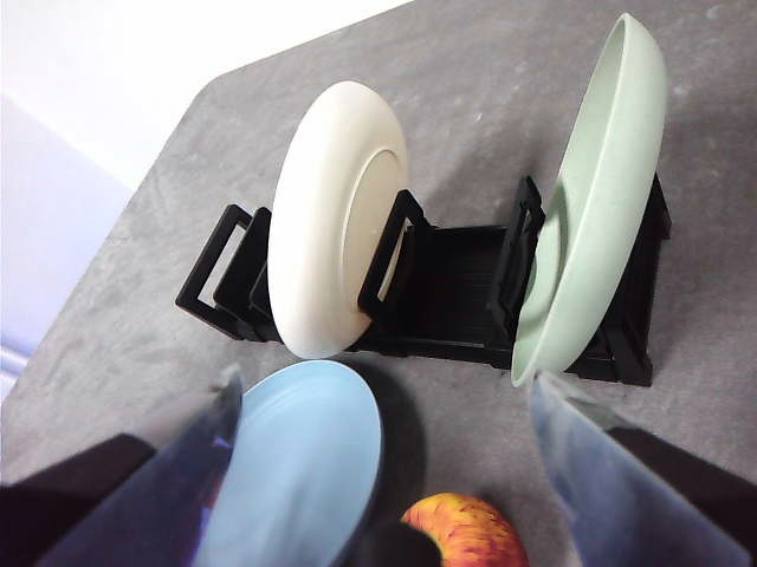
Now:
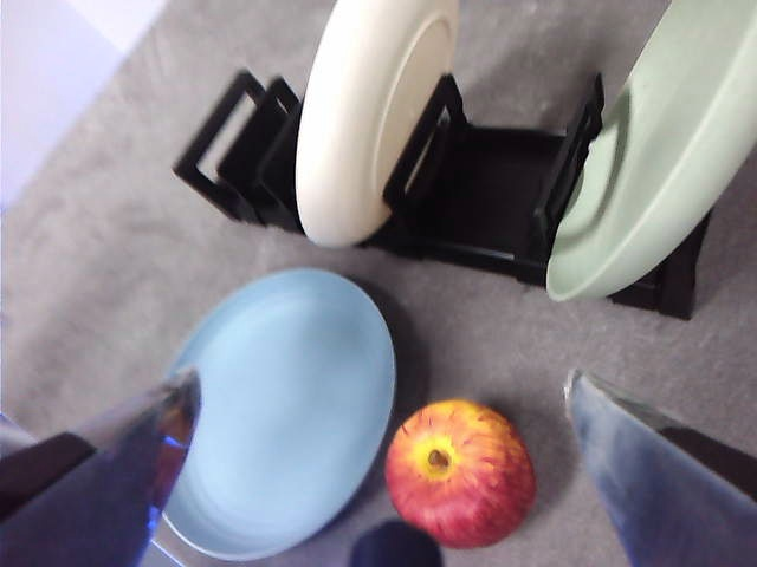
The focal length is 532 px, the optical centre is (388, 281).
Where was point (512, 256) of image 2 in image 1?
[483, 344]
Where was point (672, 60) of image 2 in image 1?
[586, 159]
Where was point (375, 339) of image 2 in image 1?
[370, 440]
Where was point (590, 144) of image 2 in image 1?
[538, 233]
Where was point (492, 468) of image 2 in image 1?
[476, 557]
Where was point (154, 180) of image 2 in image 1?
[163, 311]
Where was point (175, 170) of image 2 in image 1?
[178, 303]
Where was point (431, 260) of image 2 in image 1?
[414, 356]
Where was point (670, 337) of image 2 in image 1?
[634, 405]
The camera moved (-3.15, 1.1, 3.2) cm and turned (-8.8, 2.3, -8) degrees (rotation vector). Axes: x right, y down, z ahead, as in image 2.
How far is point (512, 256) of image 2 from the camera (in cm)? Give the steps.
In image 1: (483, 344)
Lens distortion: small
With the camera's turn undone = (483, 344) rotated by (8.8, -2.3, 8) degrees = (457, 273)
Shift in x = 457 − 512 = -55 px
Pixels from centre = 457 − 388 = 69 px
Depth = (focal length × move right − pixels from centre × move ahead) ÷ shift = (532 × (-3.15) − 69 × 3.2) ÷ (-55) = (-1675.8 − 220.8) ÷ (-55) = -1896.6 ÷ (-55) = 34.5 cm
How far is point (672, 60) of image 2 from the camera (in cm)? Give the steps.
In image 1: (586, 159)
Lens distortion: small
With the camera's turn undone = (586, 159) rotated by (8.8, -2.3, 8) degrees = (591, 101)
Shift in x = 591 − 672 = -81 px
Pixels from centre = 591 − 388 = 203 px
Depth = (focal length × move right − pixels from centre × move ahead) ÷ shift = (532 × (-3.15) − 203 × 3.2) ÷ (-81) = (-1675.8 − 649.6) ÷ (-81) = -2325.4 ÷ (-81) = 28.7 cm
